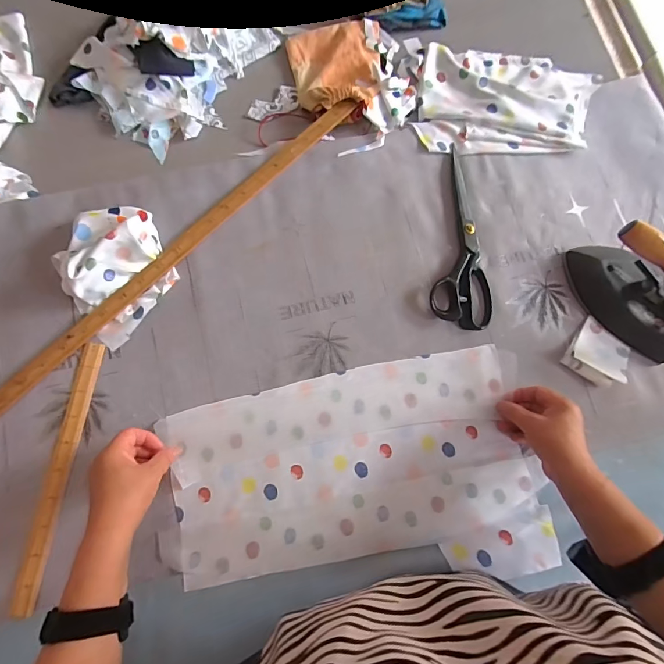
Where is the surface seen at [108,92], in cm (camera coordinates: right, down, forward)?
(-36.1, -38.6, 63.1)

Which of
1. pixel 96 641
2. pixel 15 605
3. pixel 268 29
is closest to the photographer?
pixel 96 641

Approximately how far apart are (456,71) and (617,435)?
0.626 meters

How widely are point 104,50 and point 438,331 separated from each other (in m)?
0.693

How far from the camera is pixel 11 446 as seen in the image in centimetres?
51.6

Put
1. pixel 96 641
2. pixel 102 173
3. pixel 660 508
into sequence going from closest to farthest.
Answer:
pixel 96 641, pixel 660 508, pixel 102 173

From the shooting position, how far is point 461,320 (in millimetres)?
564

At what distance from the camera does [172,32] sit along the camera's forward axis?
0.594 metres

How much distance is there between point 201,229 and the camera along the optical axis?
0.581 m

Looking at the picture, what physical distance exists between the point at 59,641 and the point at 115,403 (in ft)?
0.876

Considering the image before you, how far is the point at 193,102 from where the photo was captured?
0.643m

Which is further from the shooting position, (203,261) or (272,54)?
(272,54)

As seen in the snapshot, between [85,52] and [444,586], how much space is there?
35.31 inches

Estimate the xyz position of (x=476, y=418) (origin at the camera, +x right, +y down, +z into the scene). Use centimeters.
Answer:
(19.9, 11.9, 53.9)

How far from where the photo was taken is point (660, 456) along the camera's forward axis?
547 mm

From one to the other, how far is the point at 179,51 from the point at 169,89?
56mm

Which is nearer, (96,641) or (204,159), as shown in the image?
(96,641)

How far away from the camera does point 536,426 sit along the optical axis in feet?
1.548

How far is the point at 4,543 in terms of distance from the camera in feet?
1.629

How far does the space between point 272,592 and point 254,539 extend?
6.4 centimetres

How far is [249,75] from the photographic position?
0.671 metres

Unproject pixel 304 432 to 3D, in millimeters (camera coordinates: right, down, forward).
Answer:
(-36, 135, 526)

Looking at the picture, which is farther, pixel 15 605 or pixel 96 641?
pixel 15 605
